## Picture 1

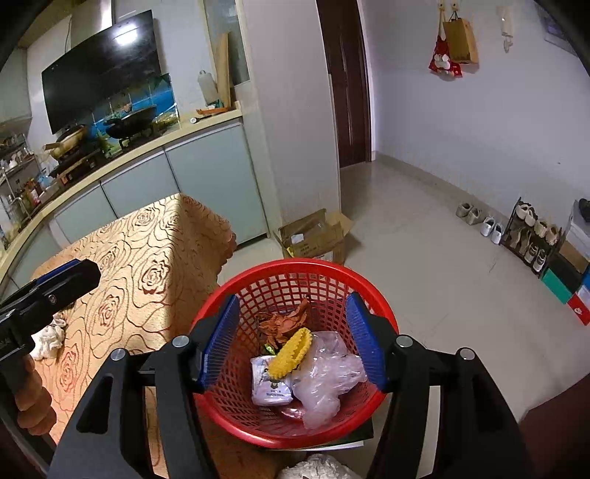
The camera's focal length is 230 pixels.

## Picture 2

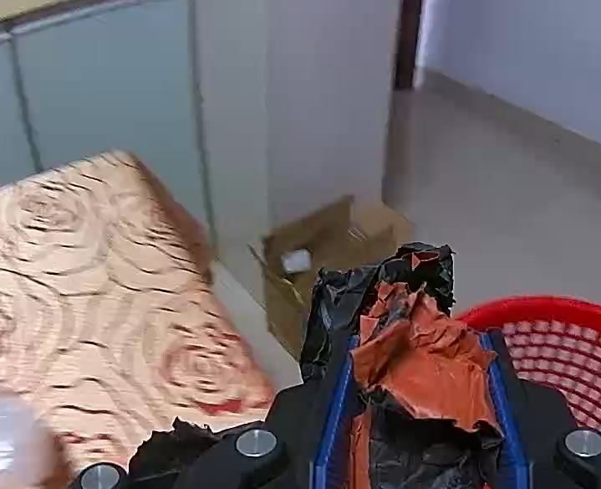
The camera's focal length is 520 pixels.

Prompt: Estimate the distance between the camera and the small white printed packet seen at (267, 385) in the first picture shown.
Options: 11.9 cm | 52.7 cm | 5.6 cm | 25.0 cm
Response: 25.0 cm

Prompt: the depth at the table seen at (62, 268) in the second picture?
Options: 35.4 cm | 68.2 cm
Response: 35.4 cm

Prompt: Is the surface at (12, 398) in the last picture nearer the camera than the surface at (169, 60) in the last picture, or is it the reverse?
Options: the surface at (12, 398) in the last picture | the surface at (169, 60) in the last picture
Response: the surface at (12, 398) in the last picture

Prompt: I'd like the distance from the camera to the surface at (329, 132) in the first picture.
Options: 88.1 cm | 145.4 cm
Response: 88.1 cm

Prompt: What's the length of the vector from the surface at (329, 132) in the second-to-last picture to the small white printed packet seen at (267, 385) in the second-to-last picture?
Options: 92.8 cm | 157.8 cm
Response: 92.8 cm

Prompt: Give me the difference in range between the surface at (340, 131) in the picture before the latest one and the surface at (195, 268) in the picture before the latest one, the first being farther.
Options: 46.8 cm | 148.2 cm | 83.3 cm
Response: 148.2 cm

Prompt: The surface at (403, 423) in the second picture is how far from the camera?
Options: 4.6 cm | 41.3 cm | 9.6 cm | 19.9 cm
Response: 9.6 cm

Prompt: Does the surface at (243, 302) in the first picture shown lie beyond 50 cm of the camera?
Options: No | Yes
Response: No

